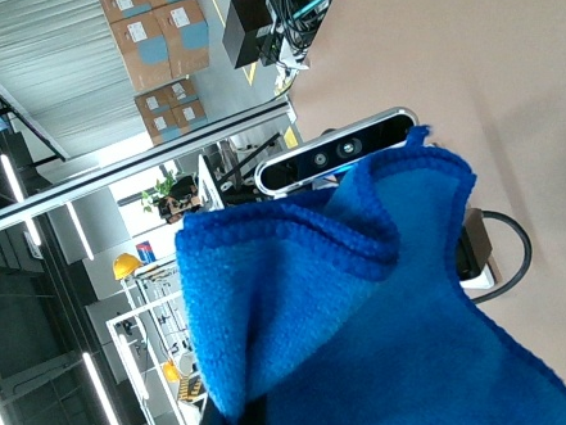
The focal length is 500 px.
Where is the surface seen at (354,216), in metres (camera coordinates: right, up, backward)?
(0.023, -0.001, -0.159)

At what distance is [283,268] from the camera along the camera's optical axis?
14.3 cm

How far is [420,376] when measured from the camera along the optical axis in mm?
175

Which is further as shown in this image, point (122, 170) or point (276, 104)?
point (276, 104)

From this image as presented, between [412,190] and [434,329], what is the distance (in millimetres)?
52

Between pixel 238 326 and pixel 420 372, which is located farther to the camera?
pixel 420 372

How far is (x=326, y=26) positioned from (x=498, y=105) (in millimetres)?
449

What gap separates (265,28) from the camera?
3.408 ft

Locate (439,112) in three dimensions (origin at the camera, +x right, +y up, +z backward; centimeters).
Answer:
(22.4, 14.3, -72.5)

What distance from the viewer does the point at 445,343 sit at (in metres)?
0.182

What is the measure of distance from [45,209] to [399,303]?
3.701ft

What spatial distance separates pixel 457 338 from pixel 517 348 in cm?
2.3

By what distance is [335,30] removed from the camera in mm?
926

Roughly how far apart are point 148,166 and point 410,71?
2.452 ft

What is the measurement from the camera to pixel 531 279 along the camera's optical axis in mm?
669

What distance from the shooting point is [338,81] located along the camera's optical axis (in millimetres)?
997

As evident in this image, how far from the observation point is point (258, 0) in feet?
3.417

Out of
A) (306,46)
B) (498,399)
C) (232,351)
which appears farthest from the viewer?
(306,46)

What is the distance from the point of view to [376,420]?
16.5cm

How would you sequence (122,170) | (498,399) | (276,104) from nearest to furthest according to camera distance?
(498,399) → (122,170) → (276,104)

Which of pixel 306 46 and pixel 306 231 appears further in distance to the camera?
pixel 306 46

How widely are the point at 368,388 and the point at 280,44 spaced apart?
1002 mm

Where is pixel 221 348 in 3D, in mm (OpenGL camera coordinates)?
(-17, -38, -137)
